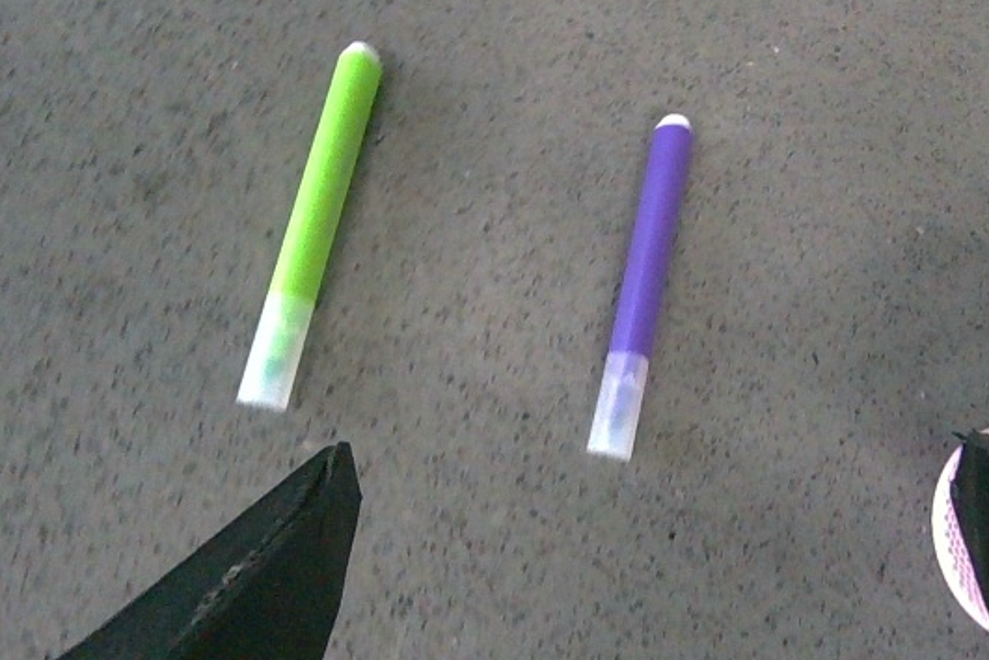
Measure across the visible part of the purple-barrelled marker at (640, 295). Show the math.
Physical size ≈ 13.0 cm
Opposite edges: (608, 453), (678, 117)
Apparent size = √((678 - 608)² + (453 - 117)²) = 343 px
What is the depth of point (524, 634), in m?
0.23
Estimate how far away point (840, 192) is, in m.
0.31
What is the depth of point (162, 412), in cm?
22.8
